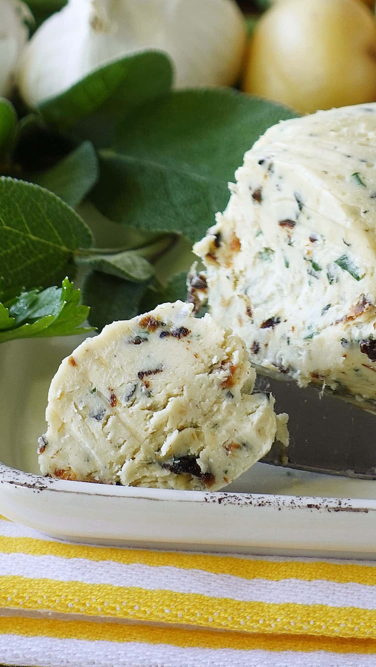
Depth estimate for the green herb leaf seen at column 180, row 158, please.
About 0.276 meters.
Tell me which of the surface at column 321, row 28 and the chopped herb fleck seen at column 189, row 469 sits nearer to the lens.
The chopped herb fleck seen at column 189, row 469.
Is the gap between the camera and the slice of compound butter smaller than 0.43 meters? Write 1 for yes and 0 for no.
1
